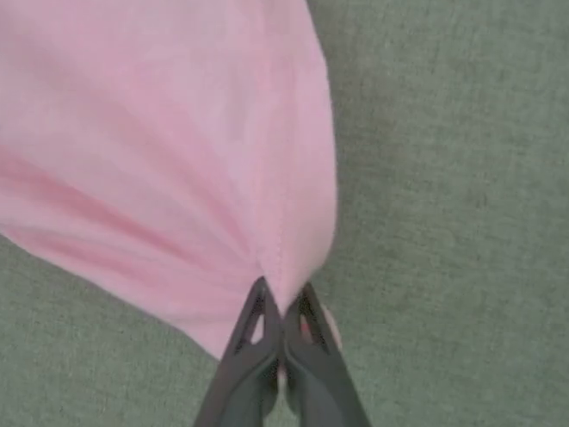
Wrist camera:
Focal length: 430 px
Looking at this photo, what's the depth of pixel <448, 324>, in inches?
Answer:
5.2 in
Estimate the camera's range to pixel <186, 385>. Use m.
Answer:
0.137 m
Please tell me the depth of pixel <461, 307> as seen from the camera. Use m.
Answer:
0.131 m
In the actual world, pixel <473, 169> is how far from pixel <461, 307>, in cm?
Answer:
4.5 cm
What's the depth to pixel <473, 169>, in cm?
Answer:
13.9 cm
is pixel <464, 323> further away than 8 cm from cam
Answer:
Yep
